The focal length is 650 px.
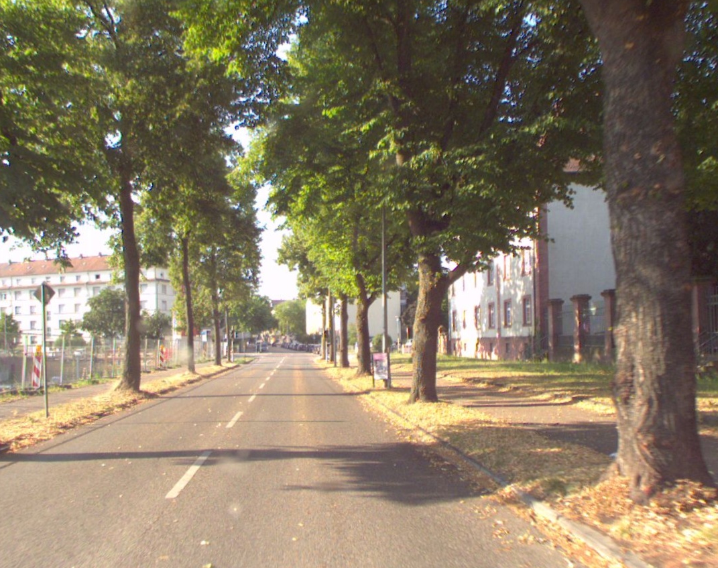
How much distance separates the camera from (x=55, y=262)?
72.4ft

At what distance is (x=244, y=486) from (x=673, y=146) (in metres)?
5.29

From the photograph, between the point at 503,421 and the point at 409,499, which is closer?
the point at 409,499

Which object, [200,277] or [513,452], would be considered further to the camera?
[200,277]

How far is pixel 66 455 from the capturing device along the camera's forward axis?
956cm

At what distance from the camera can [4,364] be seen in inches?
724

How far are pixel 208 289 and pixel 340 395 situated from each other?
24.8 m

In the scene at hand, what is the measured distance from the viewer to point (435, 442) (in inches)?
396

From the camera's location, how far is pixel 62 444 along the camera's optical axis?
35.1 ft

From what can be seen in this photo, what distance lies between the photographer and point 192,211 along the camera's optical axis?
2321 cm

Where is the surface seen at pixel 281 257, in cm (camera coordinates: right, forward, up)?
(-635, 5113, 195)

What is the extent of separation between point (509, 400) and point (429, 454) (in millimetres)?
8347

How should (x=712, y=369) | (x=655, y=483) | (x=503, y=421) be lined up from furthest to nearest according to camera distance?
(x=712, y=369) > (x=503, y=421) > (x=655, y=483)

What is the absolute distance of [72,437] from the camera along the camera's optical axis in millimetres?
11771

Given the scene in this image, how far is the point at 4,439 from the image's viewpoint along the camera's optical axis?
10.4 m

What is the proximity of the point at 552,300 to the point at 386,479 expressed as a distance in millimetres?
35583

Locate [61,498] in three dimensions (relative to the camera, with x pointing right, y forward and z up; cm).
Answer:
(-319, 646, -226)

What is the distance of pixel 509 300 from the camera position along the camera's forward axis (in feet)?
156

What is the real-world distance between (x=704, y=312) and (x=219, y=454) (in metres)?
22.4

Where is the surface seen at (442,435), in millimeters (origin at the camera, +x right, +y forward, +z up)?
(1276, 10423, -2416)

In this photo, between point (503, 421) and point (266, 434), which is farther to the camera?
point (503, 421)

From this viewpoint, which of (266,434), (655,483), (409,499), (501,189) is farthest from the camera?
(501,189)

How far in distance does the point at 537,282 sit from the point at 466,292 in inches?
693
